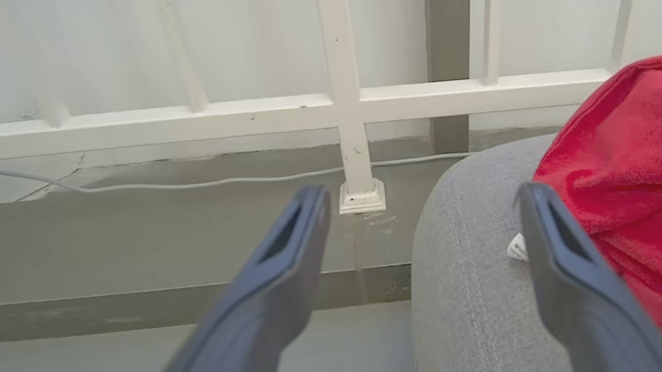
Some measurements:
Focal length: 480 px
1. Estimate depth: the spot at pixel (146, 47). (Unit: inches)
~35.8 inches
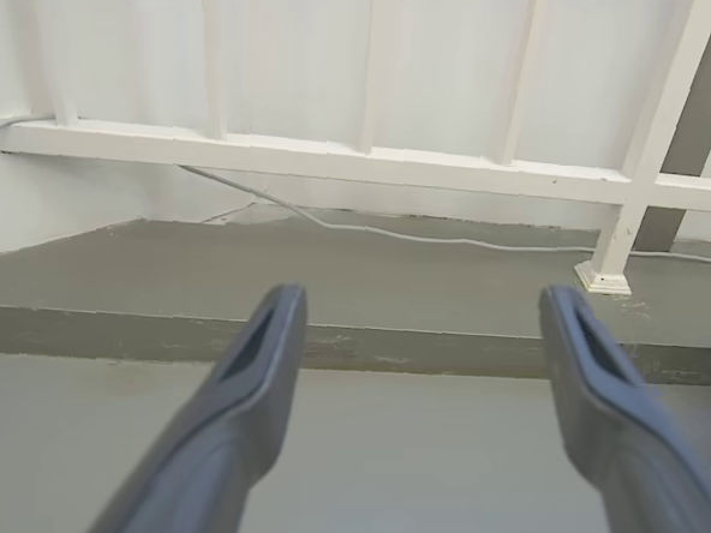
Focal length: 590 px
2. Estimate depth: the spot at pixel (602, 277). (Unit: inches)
~34.9 inches
